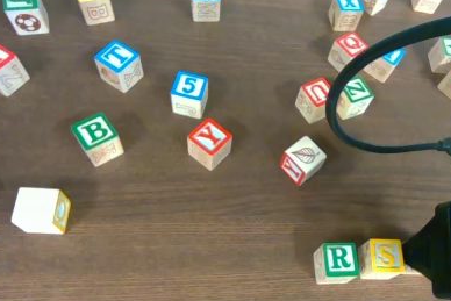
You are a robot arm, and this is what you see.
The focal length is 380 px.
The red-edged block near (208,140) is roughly 3.6cm across.
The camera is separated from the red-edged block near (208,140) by 34.5cm.
